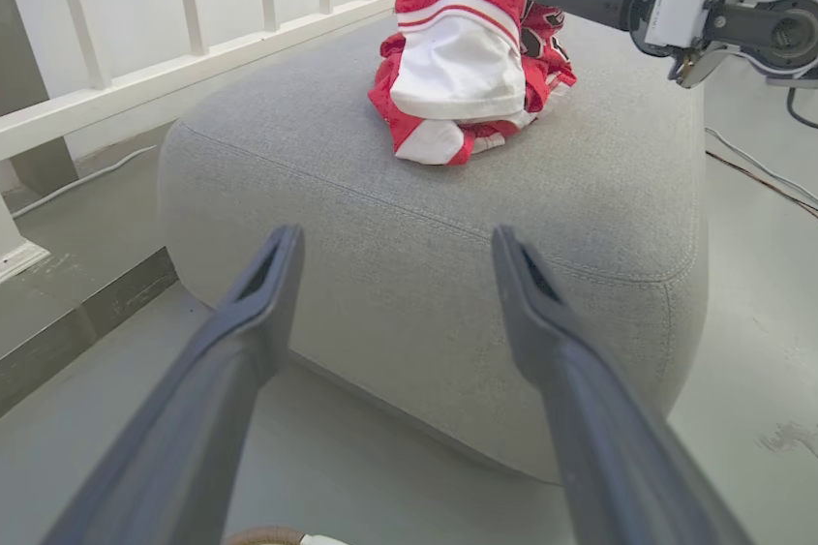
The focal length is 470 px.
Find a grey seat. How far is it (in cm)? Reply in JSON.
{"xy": [276, 155], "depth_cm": 42.3}
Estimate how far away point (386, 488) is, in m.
0.500
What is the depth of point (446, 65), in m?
0.366
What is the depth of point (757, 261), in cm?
85.6
